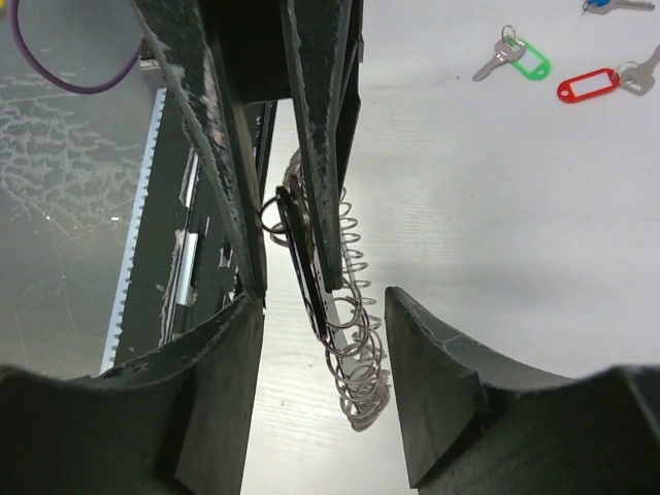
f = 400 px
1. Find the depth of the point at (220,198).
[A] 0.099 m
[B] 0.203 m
[A]
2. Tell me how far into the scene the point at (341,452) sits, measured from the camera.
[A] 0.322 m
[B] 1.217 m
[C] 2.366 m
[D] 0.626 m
[A]
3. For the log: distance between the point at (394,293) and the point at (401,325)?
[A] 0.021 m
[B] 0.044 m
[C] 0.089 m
[A]
